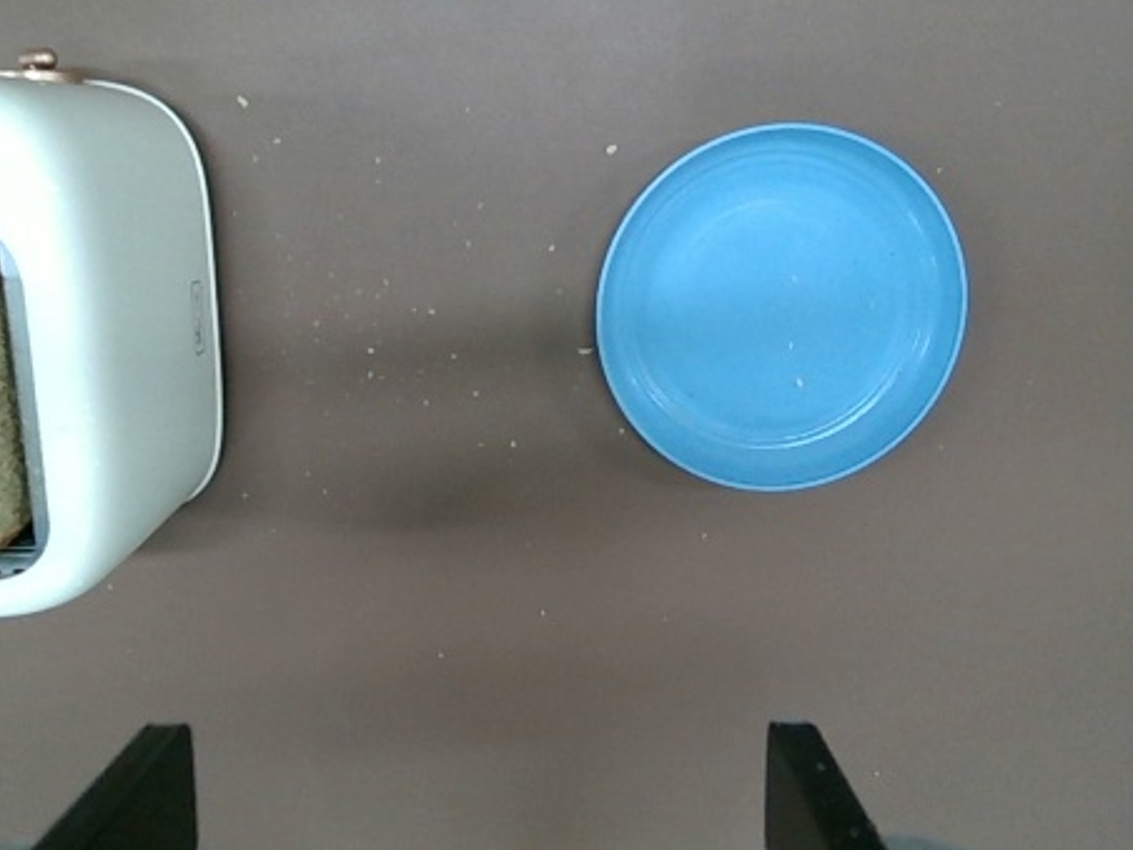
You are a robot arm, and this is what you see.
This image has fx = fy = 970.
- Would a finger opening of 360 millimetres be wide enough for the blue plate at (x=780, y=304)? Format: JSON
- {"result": true}
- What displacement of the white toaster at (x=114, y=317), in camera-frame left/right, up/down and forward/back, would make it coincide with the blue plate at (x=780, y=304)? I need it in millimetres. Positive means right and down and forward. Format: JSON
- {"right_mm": 309, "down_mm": -15, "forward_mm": 133}
